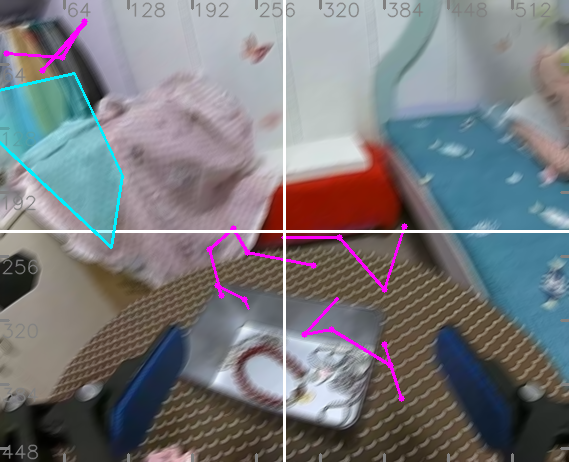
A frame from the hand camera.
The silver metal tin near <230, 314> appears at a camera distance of 282 mm.
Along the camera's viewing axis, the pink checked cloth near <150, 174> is 788 mm out.
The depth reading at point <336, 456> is 188 mm.
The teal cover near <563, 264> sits 538 mm from the camera.
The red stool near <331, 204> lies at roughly 1256 mm from the camera.
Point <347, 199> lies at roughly 1243 mm from the camera.
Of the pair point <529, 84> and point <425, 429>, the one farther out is point <529, 84>.
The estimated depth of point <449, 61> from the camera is 1162 mm.
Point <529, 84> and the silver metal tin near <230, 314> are 1843 mm apart.
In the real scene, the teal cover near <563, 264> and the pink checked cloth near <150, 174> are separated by 1113 mm, point to point.
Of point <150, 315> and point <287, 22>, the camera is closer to point <150, 315>.
